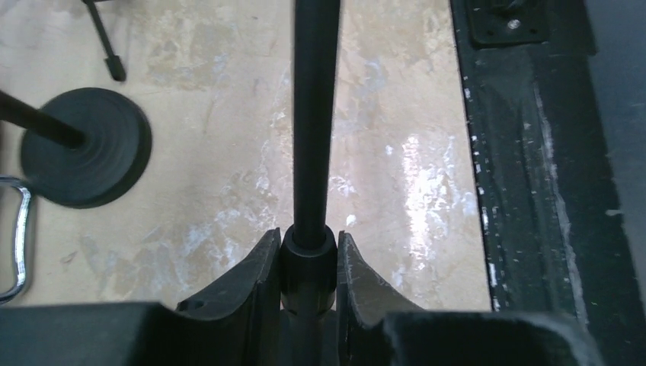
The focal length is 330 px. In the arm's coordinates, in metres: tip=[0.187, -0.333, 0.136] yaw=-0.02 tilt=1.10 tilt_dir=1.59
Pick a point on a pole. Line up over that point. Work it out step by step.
Pole: at (19, 113)
Where the gripper would land: (310, 239)
Gap right in the picture ≈ -0.207 m
Gap up in the picture ≈ 0.088 m
Picture right, in the arm's axes = (cos(yaw), sin(yaw)) = (cos(-0.02), sin(-0.02)) = (1.000, -0.020)
Picture up, in the arm's axes = (-sin(yaw), cos(yaw)) = (0.020, 1.000)
Move = gap right × picture right + gap up × picture up = -0.207 × (1.000, -0.020) + 0.088 × (0.020, 1.000) = (-0.205, 0.092) m
Goal = tip + move = (0.187, -0.333) + (-0.205, 0.092) = (-0.018, -0.241) m
Distance to move = √((-0.205)² + 0.092²) = 0.225 m
Lined up already (within 0.02 m)? 0.225 ≥ 0.02, so no
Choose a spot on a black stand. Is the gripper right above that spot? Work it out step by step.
Black stand: at (86, 148)
Where the gripper would land: (310, 239)
Gap right in the picture ≈ -0.204 m
Gap up in the picture ≈ 0.086 m
Picture right, in the arm's axes = (cos(yaw), sin(yaw)) = (cos(-0.02), sin(-0.02)) = (1.000, -0.020)
Picture up, in the arm's axes = (-sin(yaw), cos(yaw)) = (0.020, 1.000)
Move = gap right × picture right + gap up × picture up = -0.204 × (1.000, -0.020) + 0.086 × (0.020, 1.000) = (-0.202, 0.090) m
Goal = tip + move = (0.187, -0.333) + (-0.202, 0.090) = (-0.015, -0.243) m
Distance to move = √((-0.202)² + 0.090²) = 0.221 m
Lined up (within 0.02 m)? 0.221 ≥ 0.02, so no
